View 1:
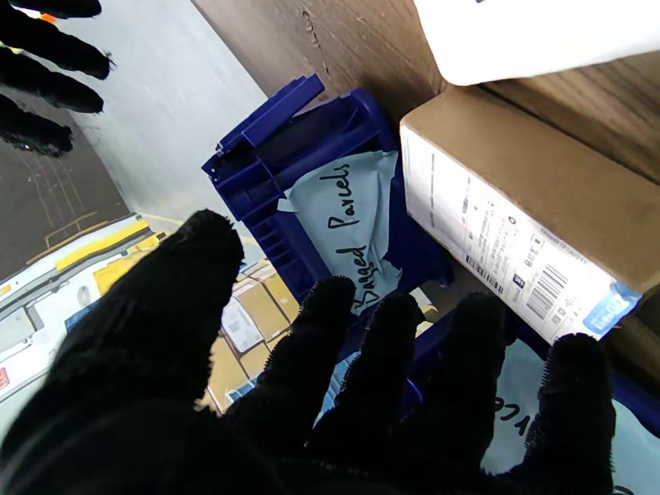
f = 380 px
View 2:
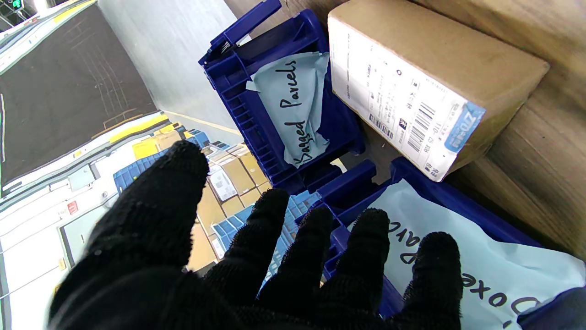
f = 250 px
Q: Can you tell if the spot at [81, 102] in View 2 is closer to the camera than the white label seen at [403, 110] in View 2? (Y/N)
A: N
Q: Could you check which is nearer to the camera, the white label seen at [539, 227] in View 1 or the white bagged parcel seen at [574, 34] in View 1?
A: the white bagged parcel
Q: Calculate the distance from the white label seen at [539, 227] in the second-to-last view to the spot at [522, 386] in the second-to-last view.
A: 13.5 cm
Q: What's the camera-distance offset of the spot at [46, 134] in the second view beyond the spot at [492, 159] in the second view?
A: 46.2 cm
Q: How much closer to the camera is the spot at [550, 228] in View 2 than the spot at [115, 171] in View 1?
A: 53.4 cm
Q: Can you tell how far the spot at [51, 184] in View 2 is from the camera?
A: 57.5 cm
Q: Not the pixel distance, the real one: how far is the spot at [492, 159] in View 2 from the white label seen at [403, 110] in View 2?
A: 7.9 cm
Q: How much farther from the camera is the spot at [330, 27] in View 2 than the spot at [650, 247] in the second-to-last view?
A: 6.6 cm
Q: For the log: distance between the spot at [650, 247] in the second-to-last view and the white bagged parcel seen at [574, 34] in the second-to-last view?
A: 7.7 cm
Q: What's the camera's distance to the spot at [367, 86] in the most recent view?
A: 19.0 cm
